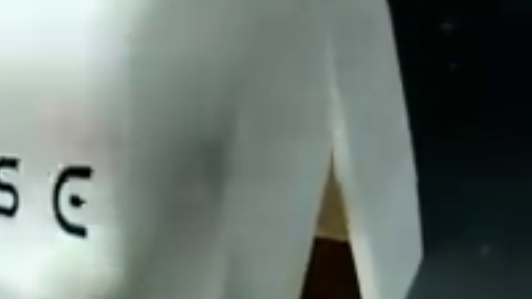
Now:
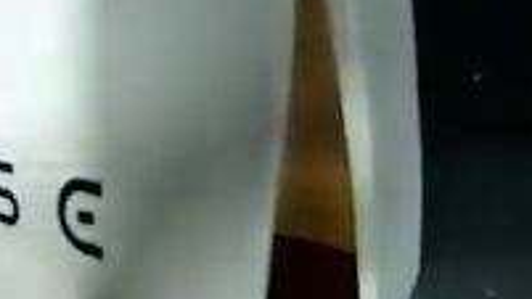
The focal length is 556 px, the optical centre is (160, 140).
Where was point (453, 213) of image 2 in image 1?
[441, 168]
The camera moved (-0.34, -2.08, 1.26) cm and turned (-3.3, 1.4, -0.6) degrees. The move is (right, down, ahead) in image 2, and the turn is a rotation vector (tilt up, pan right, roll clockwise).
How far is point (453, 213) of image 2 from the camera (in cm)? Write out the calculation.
Same point in image 1: (441, 168)
Lens distortion: too large to triangulate
Depth by eye ≈ 14.7 cm
